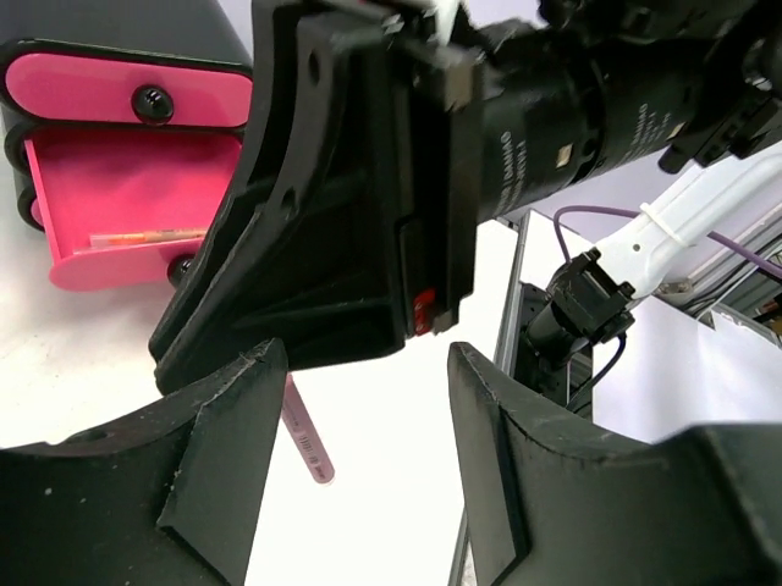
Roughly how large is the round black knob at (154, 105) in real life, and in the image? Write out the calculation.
Physical size: about 2.8 cm
Opposite edges: (132, 105), (172, 105)
Apparent size = 172 - 132 = 40 px
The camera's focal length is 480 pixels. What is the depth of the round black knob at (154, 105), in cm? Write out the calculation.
Distance from the camera = focal length * physical size / apparent size = 480 * 2.8 / 40 = 33.6 cm
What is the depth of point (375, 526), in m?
0.381
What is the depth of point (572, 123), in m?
0.146
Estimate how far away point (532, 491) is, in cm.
6.5
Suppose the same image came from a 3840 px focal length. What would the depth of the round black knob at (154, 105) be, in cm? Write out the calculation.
Distance from the camera = focal length * physical size / apparent size = 3840 * 2.8 / 40 = 268.8 cm
